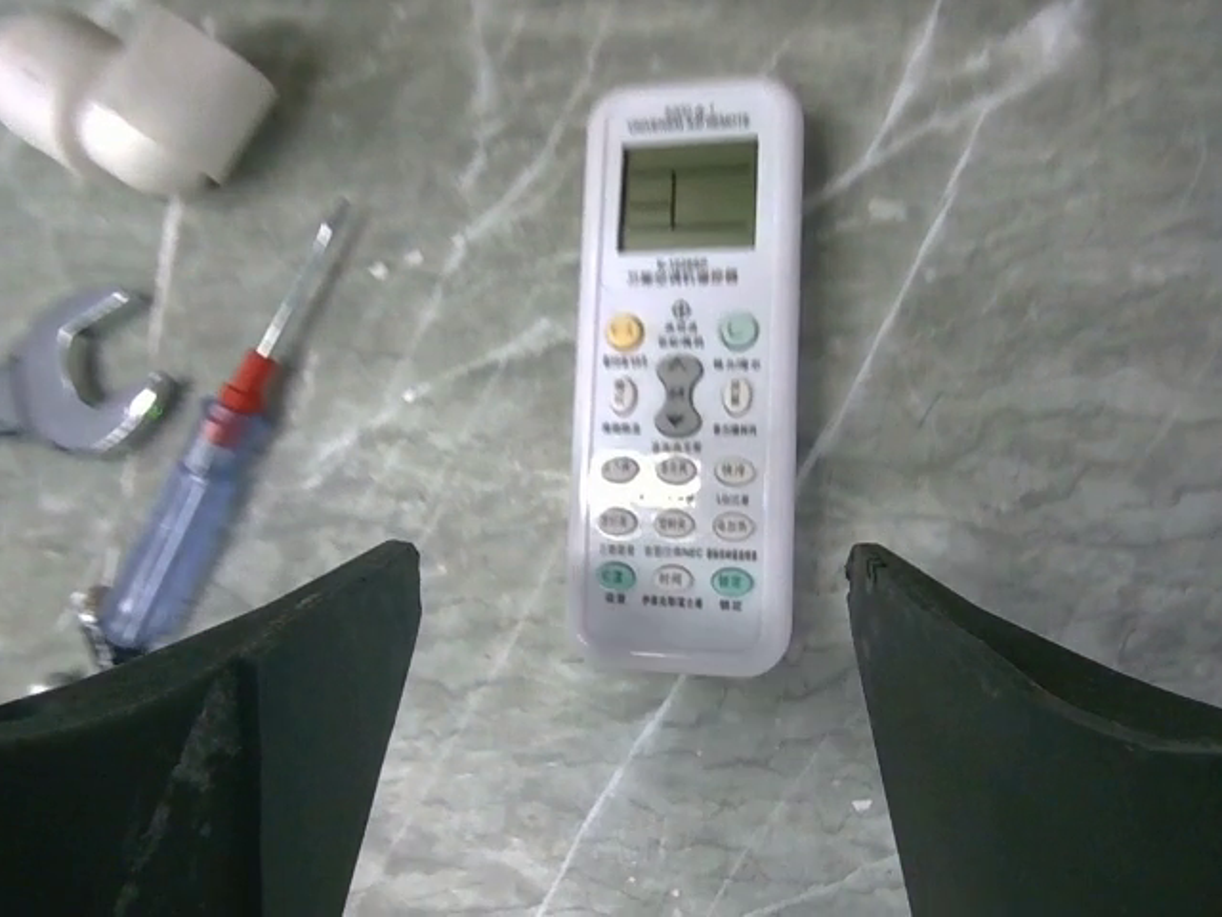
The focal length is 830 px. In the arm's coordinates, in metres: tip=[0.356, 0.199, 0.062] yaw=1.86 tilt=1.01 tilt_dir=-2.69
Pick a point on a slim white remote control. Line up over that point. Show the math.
Slim white remote control: pixel (682, 520)
Where the gripper would land: (667, 558)
Gap right in the image ≈ 0.004 m
Gap up in the image ≈ 0.008 m
Image right, in the arm's axes = (cos(yaw), sin(yaw)) = (cos(1.86), sin(1.86)) = (-0.285, 0.958)
Image up, in the arm's axes = (-sin(yaw), cos(yaw)) = (-0.958, -0.285)
Move = gap right × image right + gap up × image up = 0.004 × (-0.285, 0.958) + 0.008 × (-0.958, -0.285) = (-0.009, 0.002) m
New position = tip + move = (0.356, 0.199) + (-0.009, 0.002) = (0.347, 0.201) m
Length of the move = √((-0.009)² + 0.002²) = 0.009 m
Lined up before the move (within 0.02 m)? 0.009 < 0.02, so yes
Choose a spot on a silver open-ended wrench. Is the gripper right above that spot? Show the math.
Silver open-ended wrench: pixel (35, 396)
Where the gripper would land: (667, 558)
Gap right in the image ≈ -0.186 m
Gap up in the image ≈ 0.045 m
Image right, in the arm's axes = (cos(yaw), sin(yaw)) = (cos(1.86), sin(1.86)) = (-0.285, 0.958)
Image up, in the arm's axes = (-sin(yaw), cos(yaw)) = (-0.958, -0.285)
Move = gap right × image right + gap up × image up = -0.186 × (-0.285, 0.958) + 0.045 × (-0.958, -0.285) = (0.010, -0.191) m
New position = tip + move = (0.356, 0.199) + (0.010, -0.191) = (0.366, 0.008) m
Length of the move = √(0.010² + (-0.191)²) = 0.191 m
Lined up (within 0.02 m)? 0.191 ≥ 0.02, so no
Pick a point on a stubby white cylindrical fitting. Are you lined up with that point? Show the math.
Stubby white cylindrical fitting: pixel (176, 106)
Where the gripper would land: (667, 558)
Gap right in the image ≈ -0.124 m
Gap up in the image ≈ 0.112 m
Image right, in the arm's axes = (cos(yaw), sin(yaw)) = (cos(1.86), sin(1.86)) = (-0.285, 0.958)
Image up, in the arm's axes = (-sin(yaw), cos(yaw)) = (-0.958, -0.285)
Move = gap right × image right + gap up × image up = -0.124 × (-0.285, 0.958) + 0.112 × (-0.958, -0.285) = (-0.072, -0.151) m
New position = tip + move = (0.356, 0.199) + (-0.072, -0.151) = (0.284, 0.048) m
Length of the move = √((-0.072)² + (-0.151)²) = 0.167 m
Lined up (within 0.02 m)? 0.167 ≥ 0.02, so no
